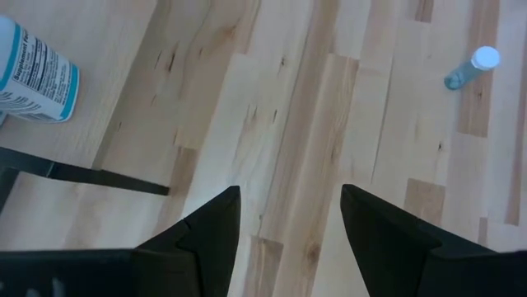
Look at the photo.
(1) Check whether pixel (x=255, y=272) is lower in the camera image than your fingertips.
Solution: Yes
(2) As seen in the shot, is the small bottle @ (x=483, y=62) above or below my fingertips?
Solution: Above
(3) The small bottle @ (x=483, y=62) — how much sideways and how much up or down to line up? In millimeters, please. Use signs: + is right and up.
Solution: 234, 48
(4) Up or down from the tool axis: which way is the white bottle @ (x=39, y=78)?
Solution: up
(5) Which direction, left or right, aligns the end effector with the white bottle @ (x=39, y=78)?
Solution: left
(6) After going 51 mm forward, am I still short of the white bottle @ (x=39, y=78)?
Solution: Yes
